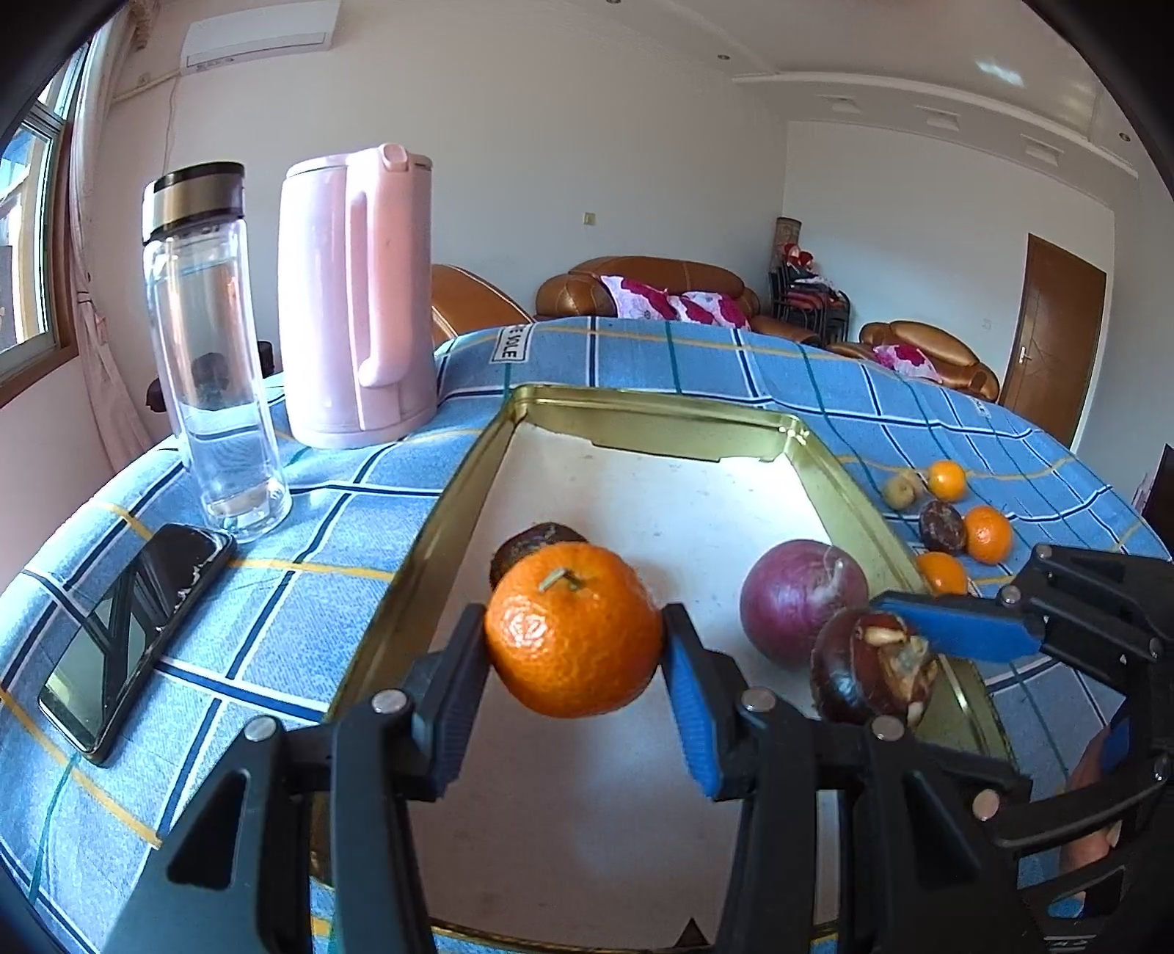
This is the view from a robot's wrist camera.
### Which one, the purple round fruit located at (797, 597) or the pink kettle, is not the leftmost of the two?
the purple round fruit

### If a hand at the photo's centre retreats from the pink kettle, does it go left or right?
right

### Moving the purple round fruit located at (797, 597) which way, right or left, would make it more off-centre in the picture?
right

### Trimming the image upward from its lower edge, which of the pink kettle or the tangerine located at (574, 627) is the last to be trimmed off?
the pink kettle

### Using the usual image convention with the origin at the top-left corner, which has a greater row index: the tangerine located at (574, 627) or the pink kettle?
the tangerine

